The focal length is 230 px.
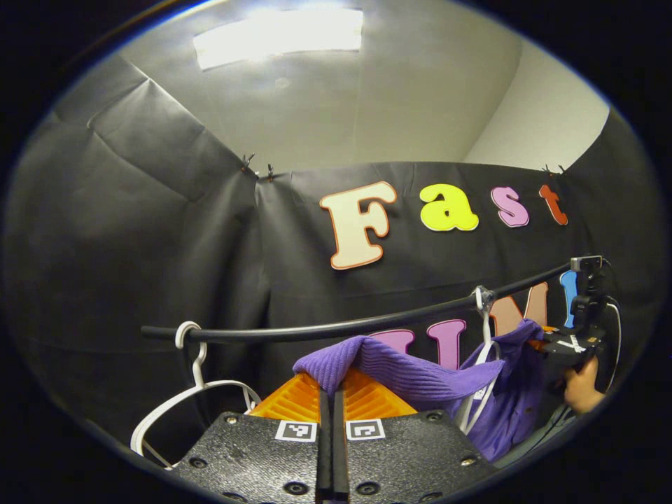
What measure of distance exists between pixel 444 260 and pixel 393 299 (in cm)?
21.3

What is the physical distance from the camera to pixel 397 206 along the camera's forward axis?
0.73 m

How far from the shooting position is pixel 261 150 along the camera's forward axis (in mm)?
1799

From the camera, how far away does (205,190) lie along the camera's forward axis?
0.50 m

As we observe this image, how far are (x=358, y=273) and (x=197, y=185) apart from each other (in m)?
0.53

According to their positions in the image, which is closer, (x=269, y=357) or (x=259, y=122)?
(x=269, y=357)

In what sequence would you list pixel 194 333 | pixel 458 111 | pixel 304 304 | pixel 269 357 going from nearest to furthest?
pixel 194 333, pixel 269 357, pixel 304 304, pixel 458 111

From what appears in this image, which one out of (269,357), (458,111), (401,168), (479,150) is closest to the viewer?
(269,357)

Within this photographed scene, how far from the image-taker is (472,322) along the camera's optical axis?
0.52 meters

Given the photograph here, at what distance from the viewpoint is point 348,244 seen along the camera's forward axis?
685 millimetres

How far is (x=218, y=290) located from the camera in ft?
1.47

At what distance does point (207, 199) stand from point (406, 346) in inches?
27.39

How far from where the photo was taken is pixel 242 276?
21.27 inches

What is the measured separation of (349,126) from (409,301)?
1716mm

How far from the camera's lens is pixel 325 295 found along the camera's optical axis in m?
0.62

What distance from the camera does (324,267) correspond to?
66.3 centimetres

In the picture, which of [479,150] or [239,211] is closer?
[239,211]

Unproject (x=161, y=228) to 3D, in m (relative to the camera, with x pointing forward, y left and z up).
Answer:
(0.335, 0.339, 0.053)

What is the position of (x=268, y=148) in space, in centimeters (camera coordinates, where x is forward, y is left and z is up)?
(178.3, 61.3, 107.9)

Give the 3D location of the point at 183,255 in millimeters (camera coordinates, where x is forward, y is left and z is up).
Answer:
(378, 311, -8)

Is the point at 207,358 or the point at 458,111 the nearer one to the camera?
the point at 207,358

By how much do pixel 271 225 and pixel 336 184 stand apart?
0.30 metres

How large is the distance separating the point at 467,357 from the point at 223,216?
32.30 inches
